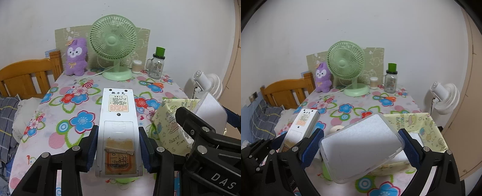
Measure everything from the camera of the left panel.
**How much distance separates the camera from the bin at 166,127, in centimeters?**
about 24.4 centimeters

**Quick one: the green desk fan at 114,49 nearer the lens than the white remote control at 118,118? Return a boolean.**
false

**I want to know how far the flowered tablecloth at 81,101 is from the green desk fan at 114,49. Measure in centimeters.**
about 25.3 centimeters

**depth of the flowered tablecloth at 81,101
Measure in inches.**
about 15.6 inches

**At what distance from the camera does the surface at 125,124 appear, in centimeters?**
about 11.2 centimeters

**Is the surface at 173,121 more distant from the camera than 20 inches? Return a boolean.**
false

